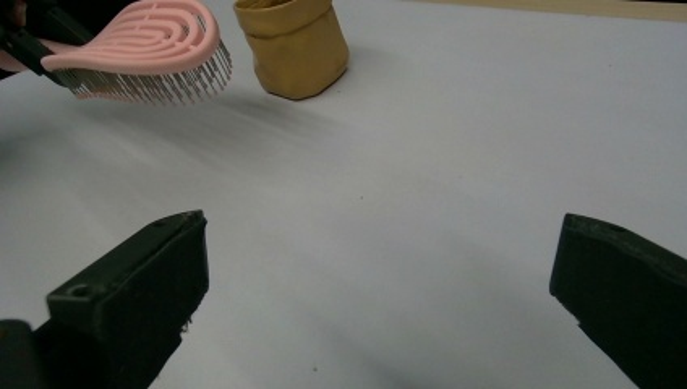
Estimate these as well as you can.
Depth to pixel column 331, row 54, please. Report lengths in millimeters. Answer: Depth: 293 millimeters.
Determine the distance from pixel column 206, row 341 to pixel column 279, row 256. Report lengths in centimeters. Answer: That's roughly 5.4 centimeters.
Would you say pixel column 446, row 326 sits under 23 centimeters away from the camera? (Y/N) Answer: Y
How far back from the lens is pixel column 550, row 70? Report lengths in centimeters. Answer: Looks like 27.1 centimeters.
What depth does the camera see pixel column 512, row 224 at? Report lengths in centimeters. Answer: Roughly 18.4 centimeters.
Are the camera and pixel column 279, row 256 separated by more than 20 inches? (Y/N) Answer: N
